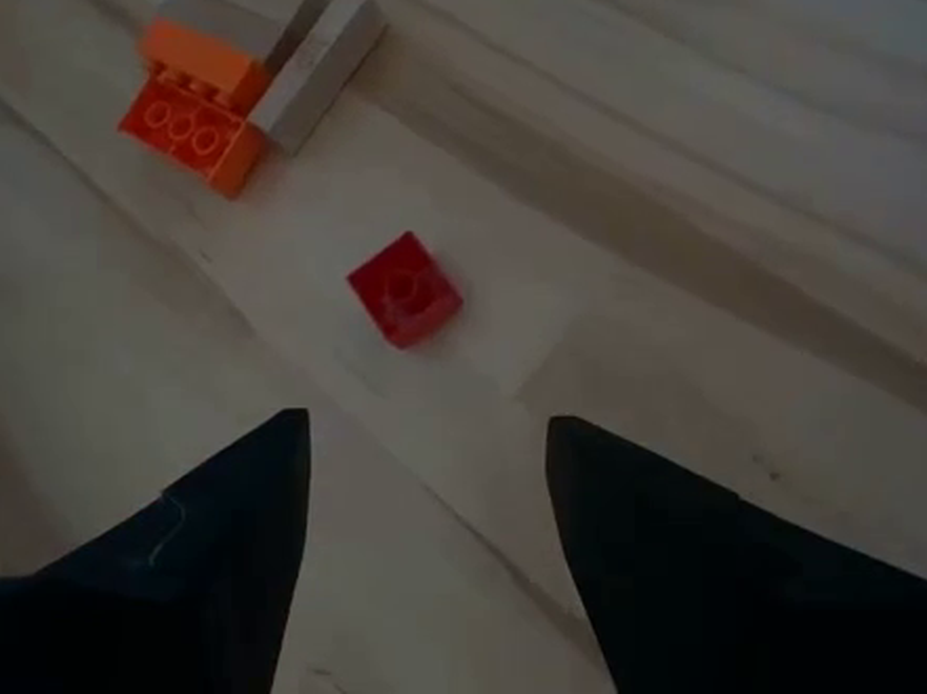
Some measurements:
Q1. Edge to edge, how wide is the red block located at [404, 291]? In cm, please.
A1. Approximately 3.0 cm.

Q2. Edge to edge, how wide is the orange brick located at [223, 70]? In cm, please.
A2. Approximately 2.4 cm.

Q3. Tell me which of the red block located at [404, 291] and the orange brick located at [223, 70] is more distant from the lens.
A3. I think the orange brick.

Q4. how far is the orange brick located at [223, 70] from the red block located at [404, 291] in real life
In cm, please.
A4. It's about 13.2 cm.

